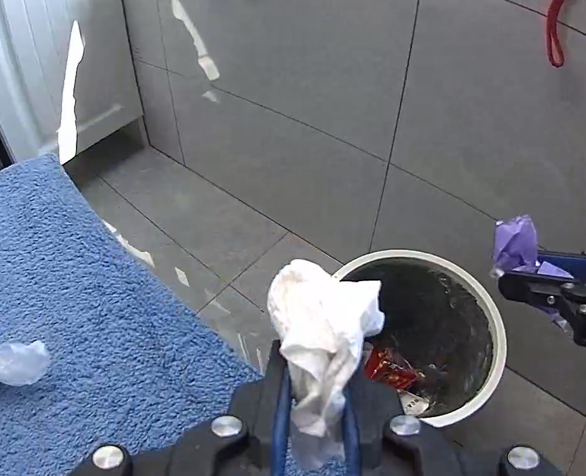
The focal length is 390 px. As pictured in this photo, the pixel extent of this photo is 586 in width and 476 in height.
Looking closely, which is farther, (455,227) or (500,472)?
(455,227)

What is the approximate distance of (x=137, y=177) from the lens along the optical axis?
1060 millimetres

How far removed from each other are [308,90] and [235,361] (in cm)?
51.7

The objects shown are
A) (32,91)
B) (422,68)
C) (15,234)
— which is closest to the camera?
(15,234)

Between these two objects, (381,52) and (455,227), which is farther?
(455,227)

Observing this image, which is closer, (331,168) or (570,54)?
(570,54)

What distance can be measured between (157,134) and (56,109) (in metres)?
0.332

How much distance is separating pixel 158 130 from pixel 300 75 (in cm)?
61.4

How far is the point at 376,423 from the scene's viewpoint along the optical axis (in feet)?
0.255

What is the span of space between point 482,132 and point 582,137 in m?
0.138

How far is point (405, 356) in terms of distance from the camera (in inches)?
24.27

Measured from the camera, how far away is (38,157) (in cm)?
34.2

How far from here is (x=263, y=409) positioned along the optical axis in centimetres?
8.3

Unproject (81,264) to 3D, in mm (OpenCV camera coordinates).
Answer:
(-150, 17, 246)

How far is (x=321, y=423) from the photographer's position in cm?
9.3

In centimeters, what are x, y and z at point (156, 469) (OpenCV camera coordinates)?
(-2.9, 4.7, 6.7)

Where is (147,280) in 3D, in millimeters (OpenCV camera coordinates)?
(-98, 28, 247)

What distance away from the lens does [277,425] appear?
78 mm

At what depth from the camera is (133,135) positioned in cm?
115.2

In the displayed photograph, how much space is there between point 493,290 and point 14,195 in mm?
694

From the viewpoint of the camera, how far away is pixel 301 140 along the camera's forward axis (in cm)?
70.7

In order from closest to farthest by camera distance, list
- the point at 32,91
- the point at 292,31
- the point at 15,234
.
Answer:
the point at 15,234, the point at 292,31, the point at 32,91

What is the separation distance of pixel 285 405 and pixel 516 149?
18.86 inches
